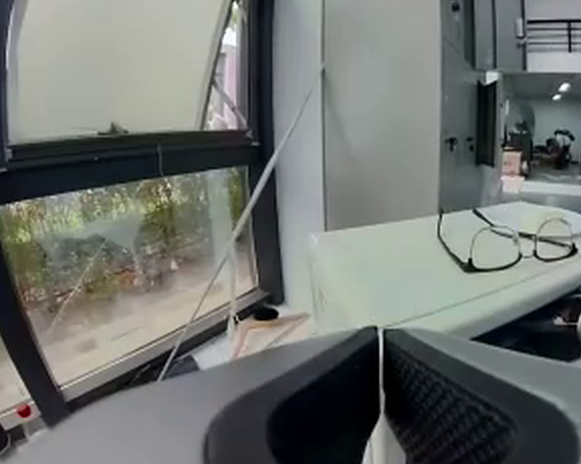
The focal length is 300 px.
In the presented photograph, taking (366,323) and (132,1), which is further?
(132,1)

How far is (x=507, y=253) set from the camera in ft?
0.89

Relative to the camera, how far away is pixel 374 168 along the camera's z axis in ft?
3.00

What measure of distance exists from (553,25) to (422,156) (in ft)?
19.94

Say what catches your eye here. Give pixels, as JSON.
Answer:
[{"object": "window", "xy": [118, 259]}]

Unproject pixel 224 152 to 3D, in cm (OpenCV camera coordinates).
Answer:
(-24.0, -27.8, 108.4)

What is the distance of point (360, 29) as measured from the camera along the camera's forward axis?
2.651 ft

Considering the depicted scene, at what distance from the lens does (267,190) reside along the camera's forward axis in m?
1.26

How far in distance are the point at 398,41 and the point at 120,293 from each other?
4.013 feet

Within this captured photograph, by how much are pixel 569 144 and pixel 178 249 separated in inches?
246.68

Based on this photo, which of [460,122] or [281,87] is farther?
[281,87]

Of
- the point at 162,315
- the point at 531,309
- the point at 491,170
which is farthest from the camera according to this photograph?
the point at 491,170

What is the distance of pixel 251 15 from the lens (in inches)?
39.88

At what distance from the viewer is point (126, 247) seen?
3.385 ft

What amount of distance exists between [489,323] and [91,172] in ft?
3.09

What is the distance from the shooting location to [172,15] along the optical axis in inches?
37.57

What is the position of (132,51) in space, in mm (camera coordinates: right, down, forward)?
(-578, -586, 930)

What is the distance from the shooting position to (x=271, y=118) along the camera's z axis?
1151mm
